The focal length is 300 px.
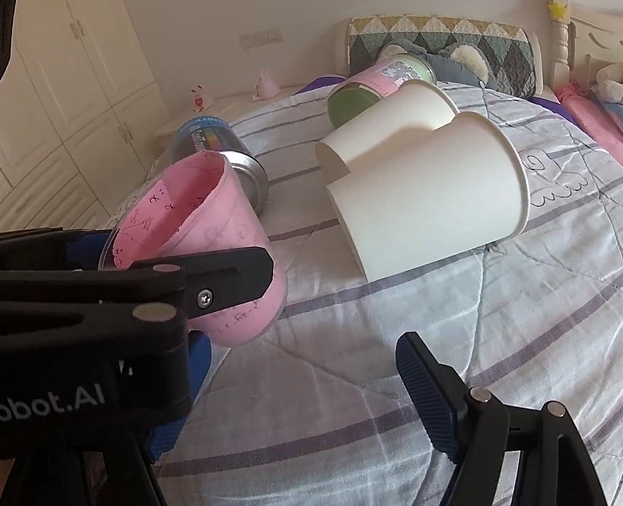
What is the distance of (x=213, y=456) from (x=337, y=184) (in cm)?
13.7

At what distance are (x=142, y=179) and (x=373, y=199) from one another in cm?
209.4

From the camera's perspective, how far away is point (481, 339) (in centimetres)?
11.6

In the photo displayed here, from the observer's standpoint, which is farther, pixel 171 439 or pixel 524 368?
pixel 524 368

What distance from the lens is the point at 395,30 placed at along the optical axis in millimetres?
790

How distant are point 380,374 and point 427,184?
8.4 centimetres

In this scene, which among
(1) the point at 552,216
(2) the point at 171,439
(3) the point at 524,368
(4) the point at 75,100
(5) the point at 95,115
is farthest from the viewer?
(5) the point at 95,115

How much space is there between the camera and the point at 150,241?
0.412 feet

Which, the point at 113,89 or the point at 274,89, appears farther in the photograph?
the point at 113,89

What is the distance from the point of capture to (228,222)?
0.325 feet

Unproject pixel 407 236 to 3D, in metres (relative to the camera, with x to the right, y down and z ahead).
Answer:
(0.041, -0.007, 0.123)

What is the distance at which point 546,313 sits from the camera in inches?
4.40

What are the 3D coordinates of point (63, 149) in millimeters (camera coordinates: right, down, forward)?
(-1446, -625, 1202)

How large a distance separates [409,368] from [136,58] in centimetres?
224.2

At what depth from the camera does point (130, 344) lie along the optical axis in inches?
1.47

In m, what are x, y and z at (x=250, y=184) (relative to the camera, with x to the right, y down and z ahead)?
(-0.040, -0.046, 0.190)

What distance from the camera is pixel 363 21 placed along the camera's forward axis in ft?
2.795

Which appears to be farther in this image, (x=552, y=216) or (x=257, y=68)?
(x=257, y=68)

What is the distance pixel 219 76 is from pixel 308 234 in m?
1.681

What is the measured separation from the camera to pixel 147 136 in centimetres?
171.2

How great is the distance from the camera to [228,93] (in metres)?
1.499

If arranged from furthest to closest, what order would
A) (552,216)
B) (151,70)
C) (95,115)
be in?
(151,70)
(95,115)
(552,216)

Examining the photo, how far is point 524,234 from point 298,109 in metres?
0.315
